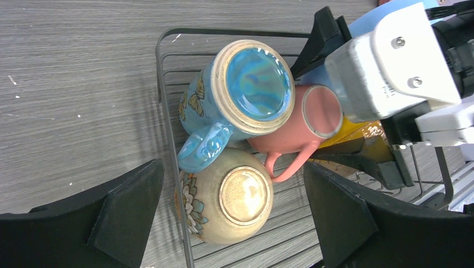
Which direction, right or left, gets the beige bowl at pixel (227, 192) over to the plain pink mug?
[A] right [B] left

A

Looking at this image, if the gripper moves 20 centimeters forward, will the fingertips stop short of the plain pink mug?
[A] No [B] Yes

A

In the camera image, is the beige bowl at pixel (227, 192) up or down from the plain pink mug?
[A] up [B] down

B

